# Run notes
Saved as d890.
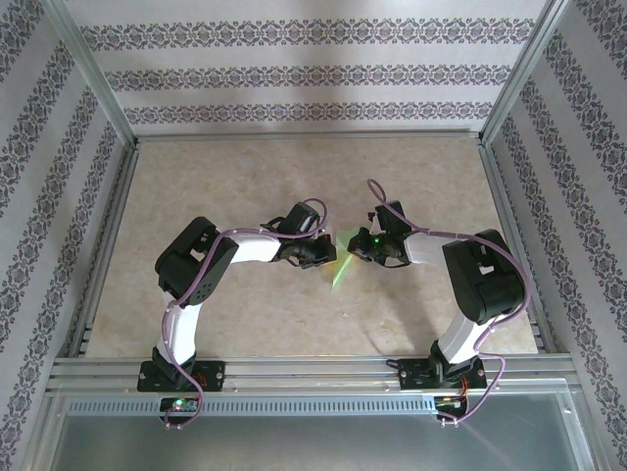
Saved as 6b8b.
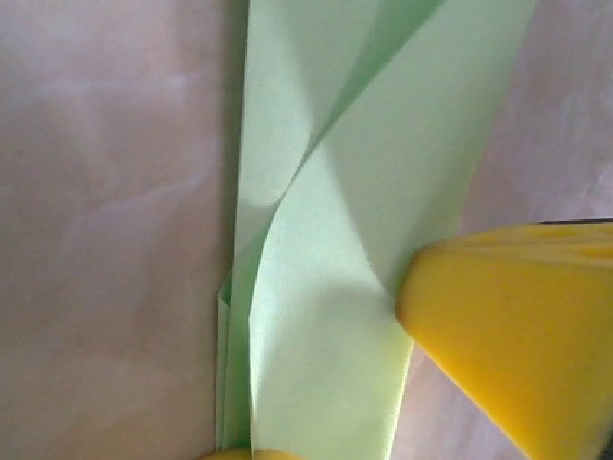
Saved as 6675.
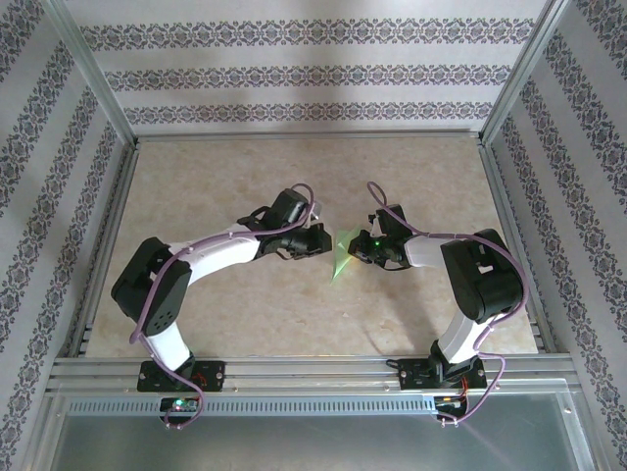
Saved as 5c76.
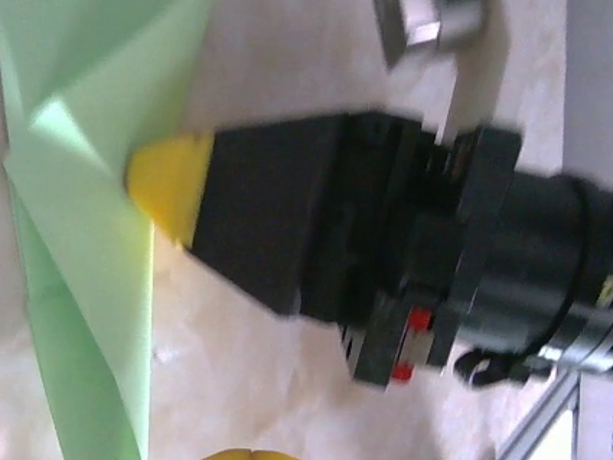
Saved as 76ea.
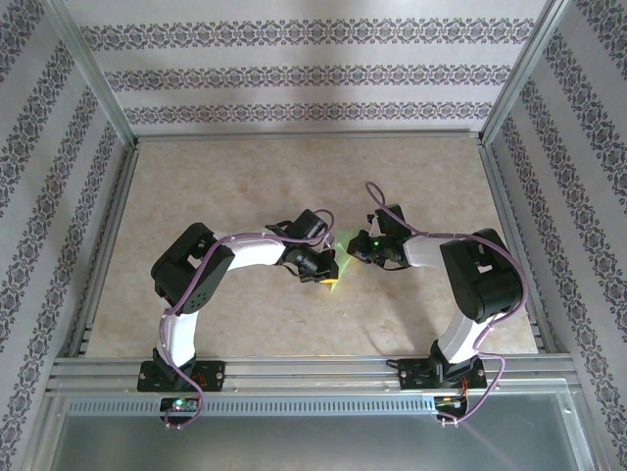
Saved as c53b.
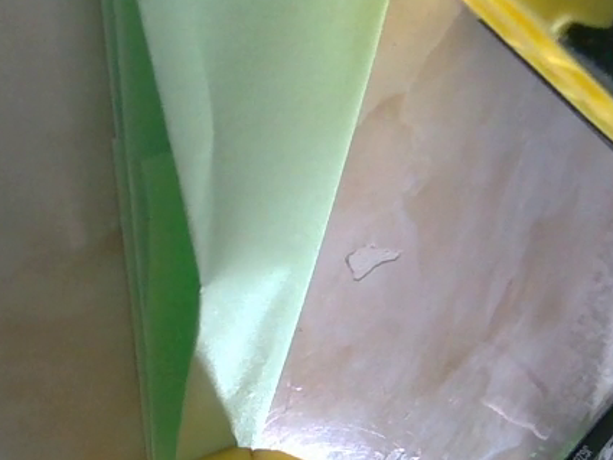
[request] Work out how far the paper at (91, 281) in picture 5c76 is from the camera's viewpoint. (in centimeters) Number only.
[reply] 17.3
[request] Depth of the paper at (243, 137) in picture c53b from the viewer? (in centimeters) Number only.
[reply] 7.6
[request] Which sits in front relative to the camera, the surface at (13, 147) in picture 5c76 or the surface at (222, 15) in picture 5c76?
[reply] surface at (13, 147) in picture 5c76
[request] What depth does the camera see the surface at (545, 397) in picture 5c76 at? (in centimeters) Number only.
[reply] 55.6
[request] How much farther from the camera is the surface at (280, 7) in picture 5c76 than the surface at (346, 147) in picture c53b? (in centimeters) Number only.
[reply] 14.1
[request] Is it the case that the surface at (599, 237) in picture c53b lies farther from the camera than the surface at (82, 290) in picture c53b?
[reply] yes
